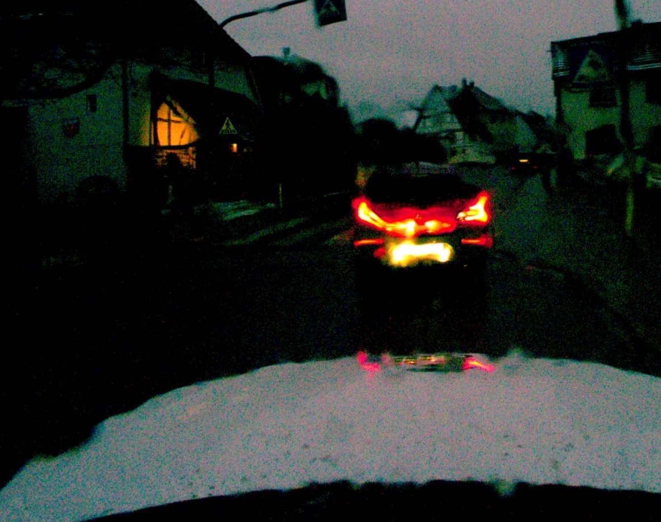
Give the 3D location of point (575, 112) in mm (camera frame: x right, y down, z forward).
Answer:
(14882, -8554, 30455)

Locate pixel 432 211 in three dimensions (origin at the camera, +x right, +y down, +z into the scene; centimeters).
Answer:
(121, -54, 630)

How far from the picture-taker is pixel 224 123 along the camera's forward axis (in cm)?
1791

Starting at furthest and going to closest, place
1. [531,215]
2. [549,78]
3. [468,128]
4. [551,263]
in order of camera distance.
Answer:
[468,128], [531,215], [549,78], [551,263]

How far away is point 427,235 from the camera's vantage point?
6296 mm

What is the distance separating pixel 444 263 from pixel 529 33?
4.49m

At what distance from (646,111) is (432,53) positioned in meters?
28.8

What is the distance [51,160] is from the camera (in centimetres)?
2312

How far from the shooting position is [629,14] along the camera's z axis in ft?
24.6

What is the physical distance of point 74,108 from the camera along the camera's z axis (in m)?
22.5

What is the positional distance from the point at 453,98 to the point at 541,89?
67791 mm

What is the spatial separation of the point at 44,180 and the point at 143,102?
477cm

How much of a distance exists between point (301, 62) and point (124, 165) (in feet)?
118

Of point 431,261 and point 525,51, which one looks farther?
point 525,51

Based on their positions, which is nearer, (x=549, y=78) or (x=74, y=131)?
(x=549, y=78)

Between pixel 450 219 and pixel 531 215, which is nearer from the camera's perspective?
pixel 450 219

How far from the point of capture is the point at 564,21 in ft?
25.8

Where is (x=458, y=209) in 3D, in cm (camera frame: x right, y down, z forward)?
(152, -56, 629)

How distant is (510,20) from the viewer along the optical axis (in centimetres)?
815

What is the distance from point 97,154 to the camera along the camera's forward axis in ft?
73.5

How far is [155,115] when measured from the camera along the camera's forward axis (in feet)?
76.2

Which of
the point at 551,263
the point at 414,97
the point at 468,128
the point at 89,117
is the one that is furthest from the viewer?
the point at 468,128

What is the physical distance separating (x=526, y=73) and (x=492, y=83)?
2.02 ft
